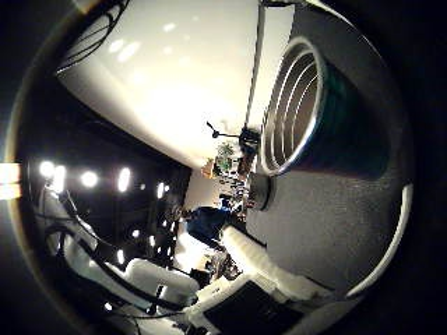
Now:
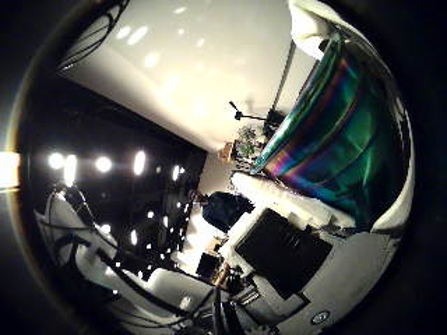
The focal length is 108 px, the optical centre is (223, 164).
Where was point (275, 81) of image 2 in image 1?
[244, 102]
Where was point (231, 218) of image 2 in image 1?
[214, 230]
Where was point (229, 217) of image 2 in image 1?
[213, 229]
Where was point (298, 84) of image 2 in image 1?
[264, 103]
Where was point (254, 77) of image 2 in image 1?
[226, 100]
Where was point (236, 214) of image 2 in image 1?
[219, 226]
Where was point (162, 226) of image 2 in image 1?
[149, 246]
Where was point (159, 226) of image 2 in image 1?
[146, 246]
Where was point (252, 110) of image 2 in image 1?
[227, 129]
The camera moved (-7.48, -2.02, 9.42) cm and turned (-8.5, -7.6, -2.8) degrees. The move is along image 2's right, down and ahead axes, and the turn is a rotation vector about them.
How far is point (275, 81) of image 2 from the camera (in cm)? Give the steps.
Same point in image 1: (244, 102)
Lens distortion: too large to triangulate
Estimated depth ≈ 60.7 cm
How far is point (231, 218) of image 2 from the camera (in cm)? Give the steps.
Same point in image 1: (214, 230)
Lens distortion: too large to triangulate
Estimated depth ≈ 140.9 cm
